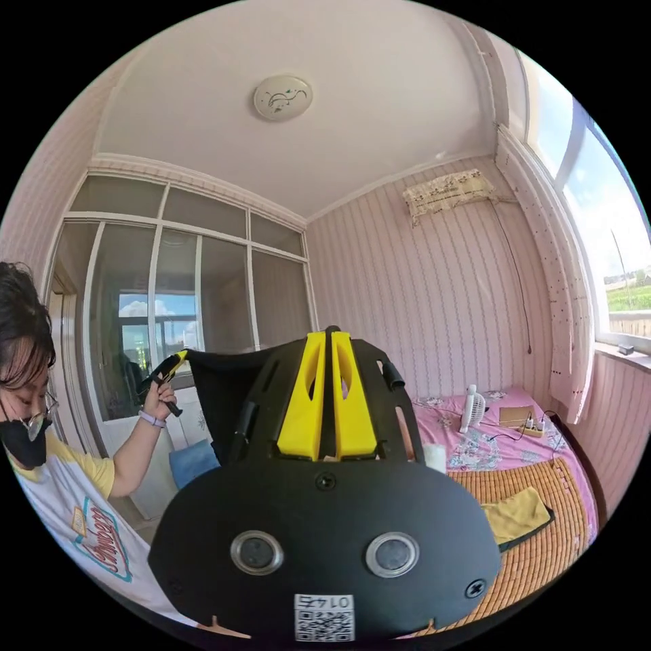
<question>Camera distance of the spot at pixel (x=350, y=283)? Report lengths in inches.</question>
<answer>88.6</answer>
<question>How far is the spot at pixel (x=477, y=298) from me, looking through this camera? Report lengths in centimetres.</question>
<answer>142.6</answer>
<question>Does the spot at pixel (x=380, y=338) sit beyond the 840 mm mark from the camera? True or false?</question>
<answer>true</answer>
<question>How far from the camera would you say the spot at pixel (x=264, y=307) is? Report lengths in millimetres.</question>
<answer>2098</answer>
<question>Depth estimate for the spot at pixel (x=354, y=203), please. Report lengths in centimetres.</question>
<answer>208.6</answer>
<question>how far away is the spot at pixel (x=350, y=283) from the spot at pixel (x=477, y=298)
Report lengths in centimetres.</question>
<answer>141.1</answer>
